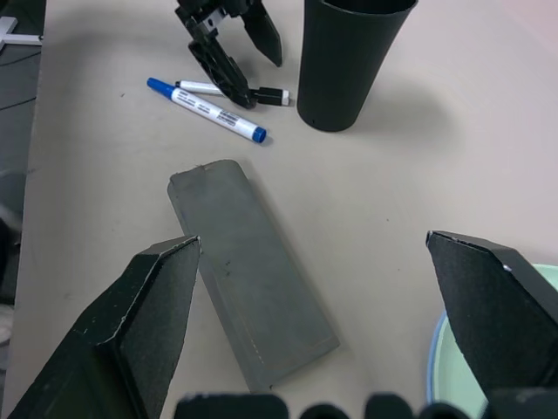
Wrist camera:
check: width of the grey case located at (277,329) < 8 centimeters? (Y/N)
Y.
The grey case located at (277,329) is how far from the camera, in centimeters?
I'd say 21.0 centimeters.
